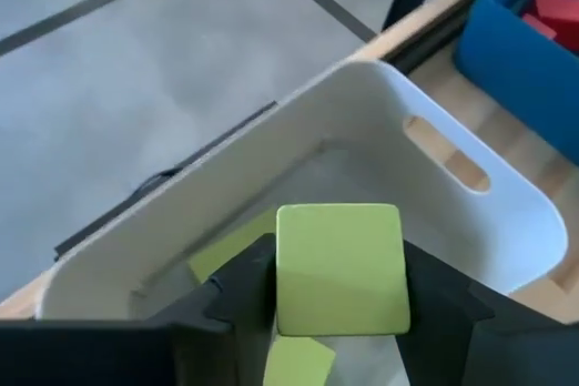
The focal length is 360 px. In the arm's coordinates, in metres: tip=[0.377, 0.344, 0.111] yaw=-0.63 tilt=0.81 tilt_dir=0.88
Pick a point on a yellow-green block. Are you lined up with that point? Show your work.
Yellow-green block: pixel (341, 273)
Spot straight below the gripper: (334, 252)
Error right in the picture ≈ -0.003 m
Error up in the picture ≈ -0.012 m
Picture right, in the arm's axes = (cos(yaw), sin(yaw)) = (cos(-0.63), sin(-0.63)) = (0.808, -0.589)
Picture up, in the arm's axes = (-sin(yaw), cos(yaw)) = (0.589, 0.808)
Move = error right × picture right + error up × picture up = -0.003 × (0.808, -0.589) + (-0.012) × (0.589, 0.808) = (-0.009, -0.008) m
New position = tip + move = (0.377, 0.344) + (-0.009, -0.008) = (0.368, 0.336) m
Distance to move = √((-0.009)² + (-0.008)²) = 0.012 m
Lined up (within 0.02 m)? 0.012 < 0.02, so yes
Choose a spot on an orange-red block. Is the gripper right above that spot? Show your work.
Orange-red block: pixel (576, 16)
Spot straight below the gripper: (334, 252)
Error right in the picture ≈ 0.217 m
Error up in the picture ≈ 0.223 m
Picture right, in the arm's axes = (cos(yaw), sin(yaw)) = (cos(-0.63), sin(-0.63)) = (0.808, -0.589)
Picture up, in the arm's axes = (-sin(yaw), cos(yaw)) = (0.589, 0.808)
Move = error right × picture right + error up × picture up = 0.217 × (0.808, -0.589) + 0.223 × (0.589, 0.808) = (0.307, 0.052) m
New position = tip + move = (0.377, 0.344) + (0.307, 0.052) = (0.684, 0.396) m
Distance to move = √(0.307² + 0.052²) = 0.311 m
Lined up (within 0.02 m)? 0.311 ≥ 0.02, so no
